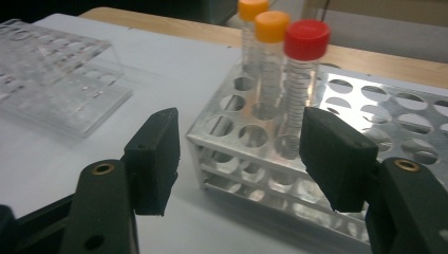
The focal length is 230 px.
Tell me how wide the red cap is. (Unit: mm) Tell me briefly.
Just about 19 millimetres.

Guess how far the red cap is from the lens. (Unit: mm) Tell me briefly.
102 millimetres or so.

